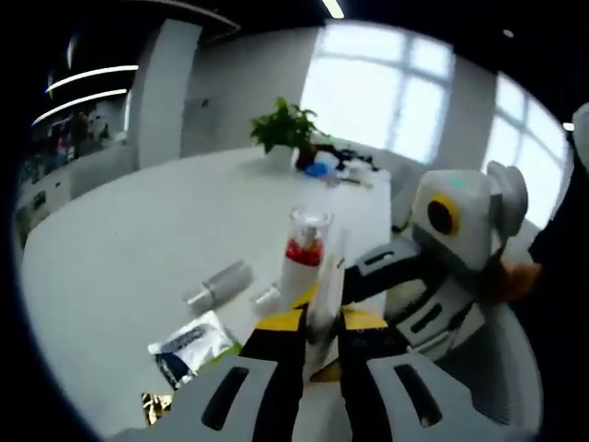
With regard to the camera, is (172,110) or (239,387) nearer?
(239,387)

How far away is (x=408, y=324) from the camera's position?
10.8 cm

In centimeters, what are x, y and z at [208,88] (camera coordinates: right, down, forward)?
(-158.0, -206.2, 205.5)

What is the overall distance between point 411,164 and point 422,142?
29.3 centimetres

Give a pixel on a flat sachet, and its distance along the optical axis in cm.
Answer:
(190,345), 17.4 cm

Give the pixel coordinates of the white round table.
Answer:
(128, 221)

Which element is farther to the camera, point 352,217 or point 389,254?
point 352,217

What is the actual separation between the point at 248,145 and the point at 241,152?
1.280 metres

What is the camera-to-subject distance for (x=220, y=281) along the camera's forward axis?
0.835ft

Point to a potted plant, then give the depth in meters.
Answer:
(285, 127), 0.860 meters

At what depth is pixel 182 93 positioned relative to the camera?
5.546 ft

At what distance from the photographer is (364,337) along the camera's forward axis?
74 mm

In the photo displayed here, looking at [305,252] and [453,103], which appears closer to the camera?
[305,252]

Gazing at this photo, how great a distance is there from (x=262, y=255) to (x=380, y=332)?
0.321 m

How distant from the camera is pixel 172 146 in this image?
6.568 ft

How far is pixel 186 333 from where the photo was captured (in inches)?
7.37

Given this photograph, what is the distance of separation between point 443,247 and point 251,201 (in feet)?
1.776

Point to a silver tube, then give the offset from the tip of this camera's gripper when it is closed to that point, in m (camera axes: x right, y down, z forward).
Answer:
[218,285], offset (-0.135, 0.033, 0.124)

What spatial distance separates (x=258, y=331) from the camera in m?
0.082

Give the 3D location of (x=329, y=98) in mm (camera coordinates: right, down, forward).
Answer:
(164, -1452, 1877)

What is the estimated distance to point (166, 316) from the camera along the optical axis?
0.199m
